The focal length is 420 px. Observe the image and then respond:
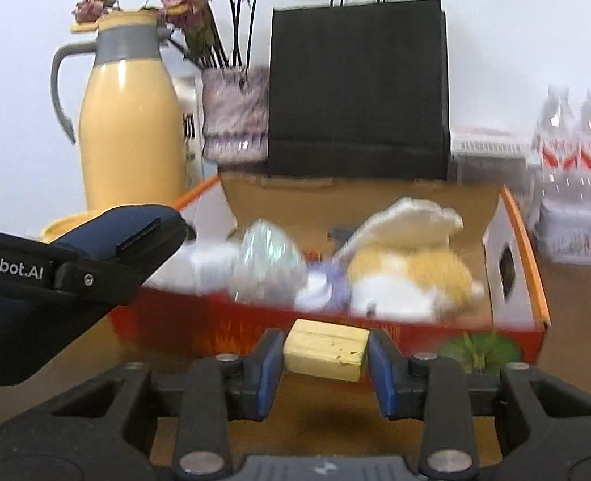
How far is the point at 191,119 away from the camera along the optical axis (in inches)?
24.44

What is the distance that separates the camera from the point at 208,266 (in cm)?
34.2

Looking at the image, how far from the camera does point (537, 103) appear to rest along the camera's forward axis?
53.2cm

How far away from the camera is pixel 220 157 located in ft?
2.074

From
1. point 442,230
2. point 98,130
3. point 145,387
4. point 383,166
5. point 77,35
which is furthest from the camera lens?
point 77,35

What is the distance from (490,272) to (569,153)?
277 mm

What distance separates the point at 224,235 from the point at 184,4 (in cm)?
32.1

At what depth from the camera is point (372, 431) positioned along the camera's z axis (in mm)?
237

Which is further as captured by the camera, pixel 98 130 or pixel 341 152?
pixel 341 152

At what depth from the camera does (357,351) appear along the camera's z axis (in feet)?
0.456

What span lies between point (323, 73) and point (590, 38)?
1.352ft

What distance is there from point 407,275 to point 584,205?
360 mm

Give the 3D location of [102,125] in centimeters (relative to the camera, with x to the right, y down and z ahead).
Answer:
(-22.6, -13.2, 44.5)

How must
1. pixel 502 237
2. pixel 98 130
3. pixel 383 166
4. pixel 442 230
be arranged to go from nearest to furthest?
pixel 442 230
pixel 502 237
pixel 98 130
pixel 383 166

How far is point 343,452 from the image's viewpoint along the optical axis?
223 millimetres

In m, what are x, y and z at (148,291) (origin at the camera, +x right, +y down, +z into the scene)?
(-0.106, 0.037, 0.291)

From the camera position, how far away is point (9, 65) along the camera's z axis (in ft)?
3.280

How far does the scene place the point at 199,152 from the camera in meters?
0.642

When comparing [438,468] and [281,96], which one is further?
[281,96]

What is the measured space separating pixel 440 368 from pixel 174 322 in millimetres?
244

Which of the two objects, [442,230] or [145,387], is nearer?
[145,387]

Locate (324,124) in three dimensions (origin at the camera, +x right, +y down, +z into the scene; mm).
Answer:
(39, -160, 572)

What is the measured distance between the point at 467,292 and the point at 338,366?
0.210 meters
